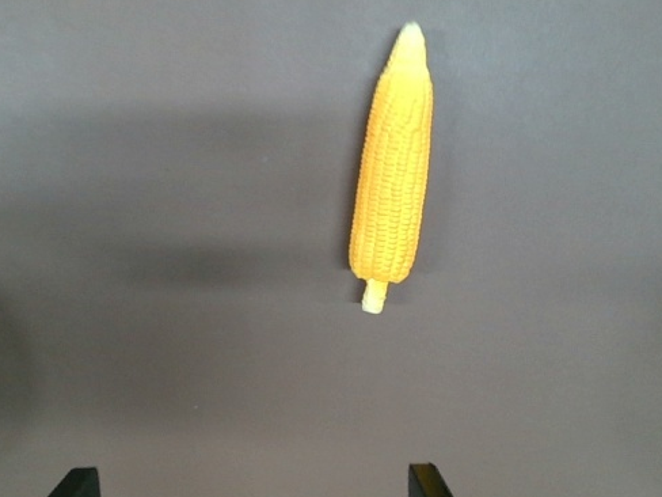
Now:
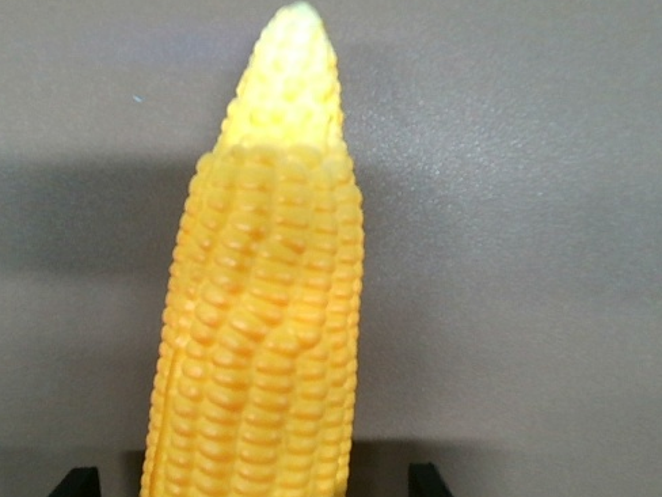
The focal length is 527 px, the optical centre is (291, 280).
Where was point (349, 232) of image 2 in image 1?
[429, 96]
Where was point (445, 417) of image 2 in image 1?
[463, 170]
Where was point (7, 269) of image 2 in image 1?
[301, 120]
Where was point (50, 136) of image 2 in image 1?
[319, 69]
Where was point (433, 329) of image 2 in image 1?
[458, 135]
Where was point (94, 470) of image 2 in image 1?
on the gripper
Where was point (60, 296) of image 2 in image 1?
[320, 129]
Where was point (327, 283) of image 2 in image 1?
[422, 111]
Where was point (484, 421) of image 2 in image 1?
[478, 171]
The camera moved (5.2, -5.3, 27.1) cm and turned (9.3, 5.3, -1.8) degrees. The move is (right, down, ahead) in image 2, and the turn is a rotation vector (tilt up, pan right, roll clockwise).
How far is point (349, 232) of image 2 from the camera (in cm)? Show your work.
Match in image 1: (429, 96)
Lens distortion: small
Corrected for the turn = (429, 96) rotated by (-9.3, -5.3, 1.8) degrees = (377, 194)
Shift in y = 194 - 232 = -38 px
Pixels from centre = 194 - 280 = -86 px
Depth = (focal length × move down - pixels from centre × move ahead) / shift = (527 × (-5.3) - (-86) × 27.1) / (-38) = (-2793.1 - (-2330.6)) / (-38) = -462.5 / (-38) = 12.2 cm
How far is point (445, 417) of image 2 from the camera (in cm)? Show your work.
Match in image 1: (463, 170)
Lens distortion: small
Corrected for the turn = (463, 170) rotated by (-9.3, -5.3, 1.8) degrees = (410, 263)
Shift in y = 263 - 417 = -154 px
Pixels from centre = 263 - 280 = -17 px
Depth = (focal length × move down - pixels from centre × move ahead) / shift = (527 × (-5.3) - (-17) × 27.1) / (-154) = (-2793.1 - (-460.7)) / (-154) = -2332.4 / (-154) = 15.1 cm
